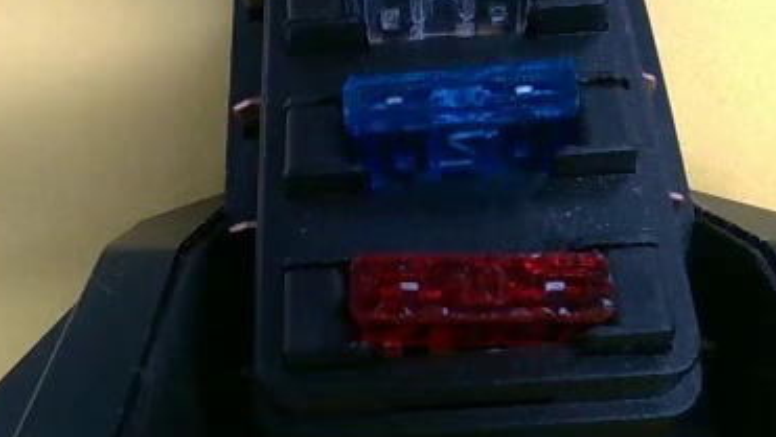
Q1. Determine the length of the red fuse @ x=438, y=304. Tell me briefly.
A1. Estimated 22 millimetres.

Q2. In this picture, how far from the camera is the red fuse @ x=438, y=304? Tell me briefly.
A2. About 67 millimetres from the camera.

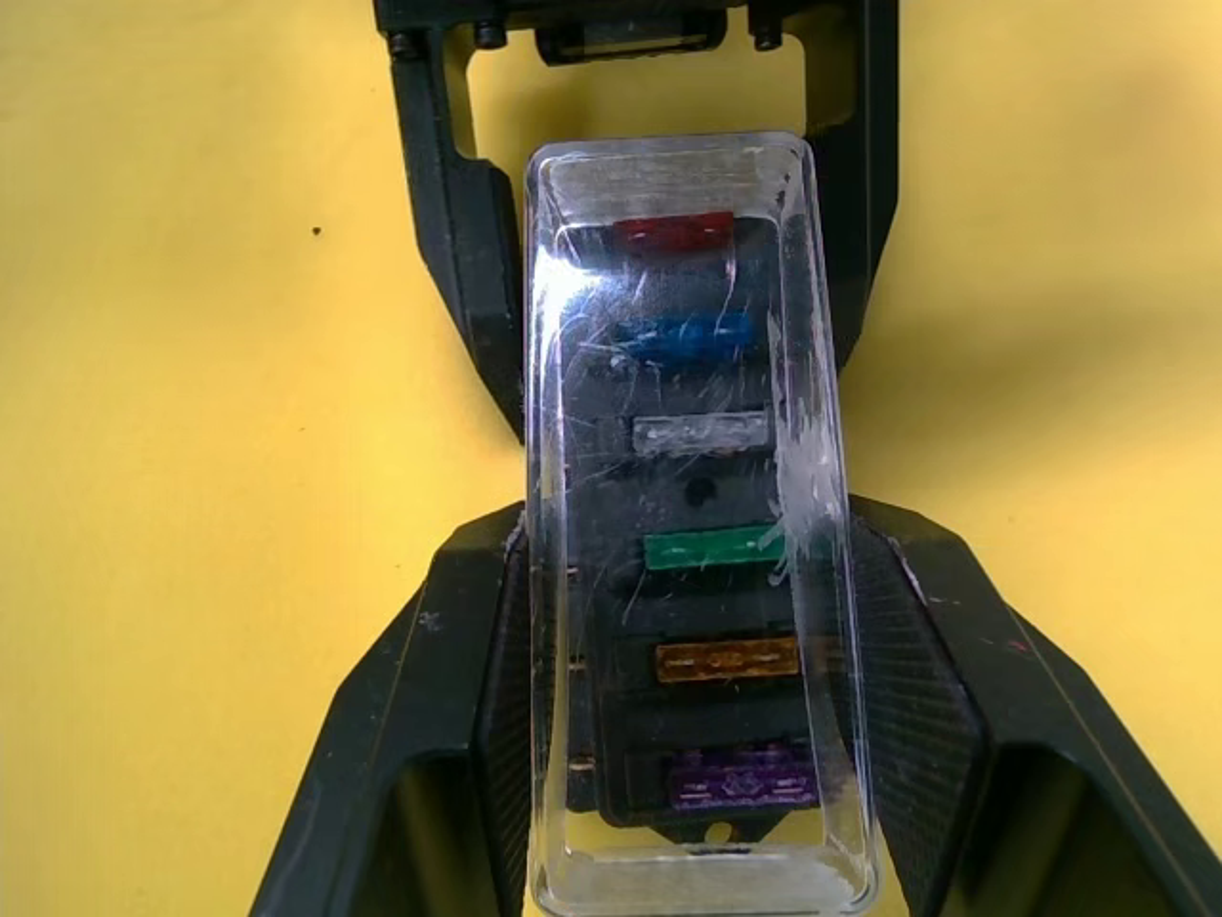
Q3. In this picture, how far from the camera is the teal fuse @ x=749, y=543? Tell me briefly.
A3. About 91 millimetres from the camera.

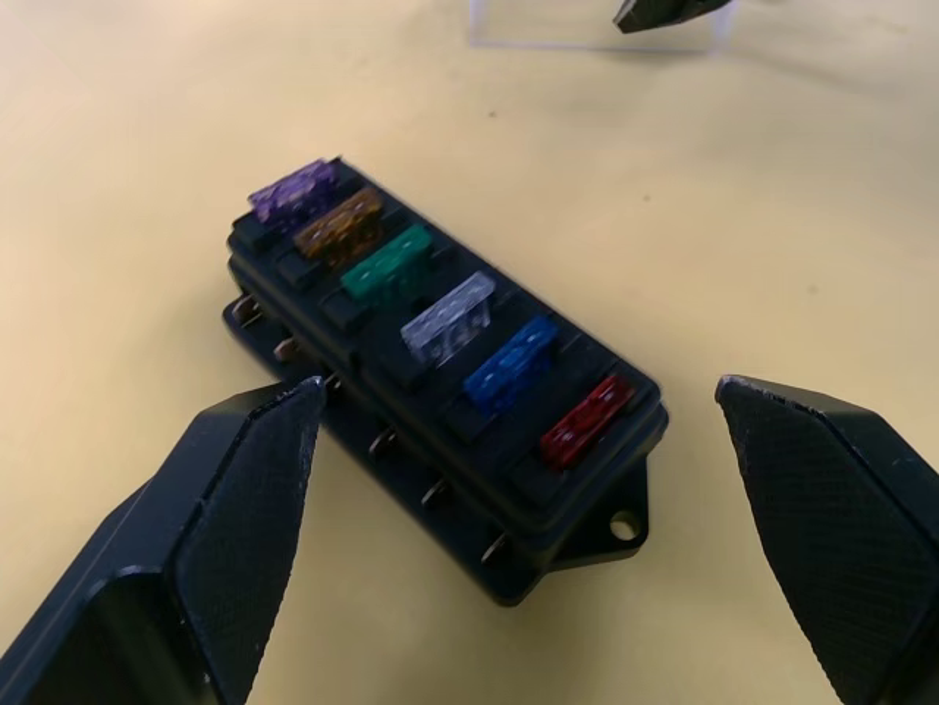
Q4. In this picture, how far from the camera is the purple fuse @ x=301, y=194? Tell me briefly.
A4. About 146 millimetres from the camera.

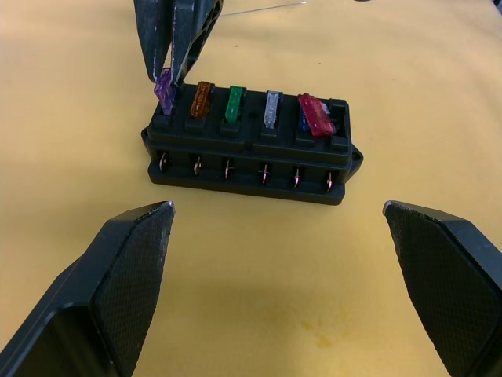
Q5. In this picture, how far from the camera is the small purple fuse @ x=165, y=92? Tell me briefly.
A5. About 132 millimetres from the camera.

